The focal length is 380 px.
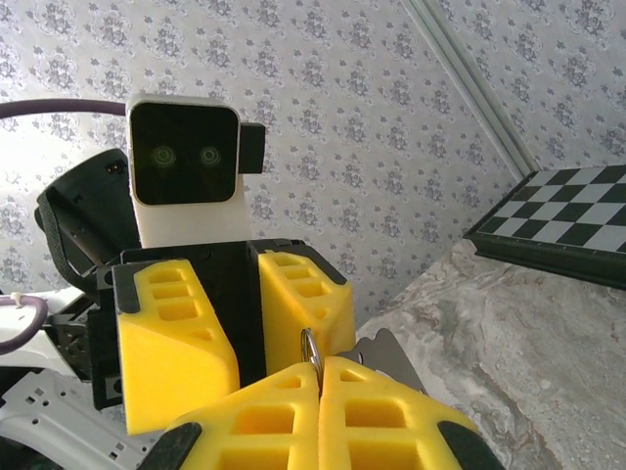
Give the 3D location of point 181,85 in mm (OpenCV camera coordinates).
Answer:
(-237, -267, 677)

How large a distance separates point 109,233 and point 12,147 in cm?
60.2

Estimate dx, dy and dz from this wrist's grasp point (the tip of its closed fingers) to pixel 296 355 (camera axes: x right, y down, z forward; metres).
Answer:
(-0.007, 0.003, 0.030)

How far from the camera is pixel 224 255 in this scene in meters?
0.17

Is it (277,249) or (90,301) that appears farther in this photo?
(90,301)

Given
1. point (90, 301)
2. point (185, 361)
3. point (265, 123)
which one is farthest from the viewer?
point (265, 123)

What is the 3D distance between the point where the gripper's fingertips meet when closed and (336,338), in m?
0.02

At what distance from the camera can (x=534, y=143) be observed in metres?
0.75

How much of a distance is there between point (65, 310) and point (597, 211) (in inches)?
23.32

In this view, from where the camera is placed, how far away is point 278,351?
141 mm

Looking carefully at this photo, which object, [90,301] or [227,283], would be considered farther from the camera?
[90,301]

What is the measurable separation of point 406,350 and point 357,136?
404 mm

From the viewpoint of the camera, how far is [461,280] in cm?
63.7

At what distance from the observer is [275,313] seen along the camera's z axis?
141 mm

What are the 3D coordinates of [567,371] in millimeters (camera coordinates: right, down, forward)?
(257, 138, 383)

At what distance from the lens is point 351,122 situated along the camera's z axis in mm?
736

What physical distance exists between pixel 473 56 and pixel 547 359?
0.57 m

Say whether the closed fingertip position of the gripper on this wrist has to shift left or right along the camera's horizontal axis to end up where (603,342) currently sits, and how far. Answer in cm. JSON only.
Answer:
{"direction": "right", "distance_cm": 29.2}

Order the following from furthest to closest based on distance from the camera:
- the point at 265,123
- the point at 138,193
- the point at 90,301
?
the point at 265,123 > the point at 90,301 > the point at 138,193

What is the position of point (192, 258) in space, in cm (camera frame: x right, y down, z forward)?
(-5.2, 1.0, 16.3)

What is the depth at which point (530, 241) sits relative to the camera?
52.4 cm

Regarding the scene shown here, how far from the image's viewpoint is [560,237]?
49.0 centimetres

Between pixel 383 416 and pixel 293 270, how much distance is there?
0.08 meters

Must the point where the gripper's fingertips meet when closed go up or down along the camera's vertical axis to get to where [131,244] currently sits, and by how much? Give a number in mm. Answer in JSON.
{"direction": "up", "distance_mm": 30}

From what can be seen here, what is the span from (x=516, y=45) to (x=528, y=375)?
0.52 metres

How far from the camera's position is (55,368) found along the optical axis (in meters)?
0.29

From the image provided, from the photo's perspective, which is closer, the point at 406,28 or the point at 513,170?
the point at 406,28
